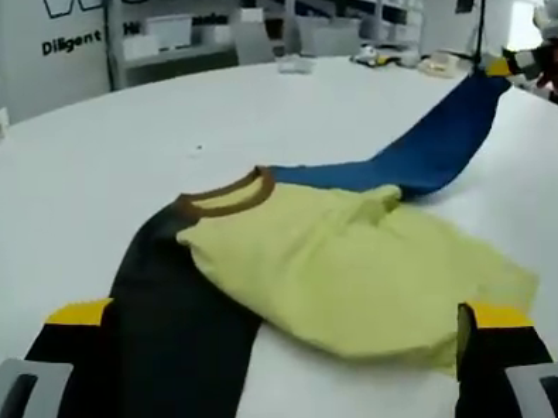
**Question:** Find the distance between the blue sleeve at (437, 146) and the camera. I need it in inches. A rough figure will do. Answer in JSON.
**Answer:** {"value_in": 16}

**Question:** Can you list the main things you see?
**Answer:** A shirt, a white table, gripper fingers, chairs and shelves

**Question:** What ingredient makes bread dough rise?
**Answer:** Yeast

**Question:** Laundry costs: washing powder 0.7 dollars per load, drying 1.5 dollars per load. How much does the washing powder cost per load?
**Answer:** 0.7 dollars per load

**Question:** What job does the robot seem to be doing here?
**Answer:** It seems to be handling or folding a shirt on a table.

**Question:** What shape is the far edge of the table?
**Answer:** The far edge of the table is curved.

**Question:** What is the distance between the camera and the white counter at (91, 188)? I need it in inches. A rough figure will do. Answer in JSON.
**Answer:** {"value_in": 15}

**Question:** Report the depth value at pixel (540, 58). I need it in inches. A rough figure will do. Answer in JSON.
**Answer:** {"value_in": 11}

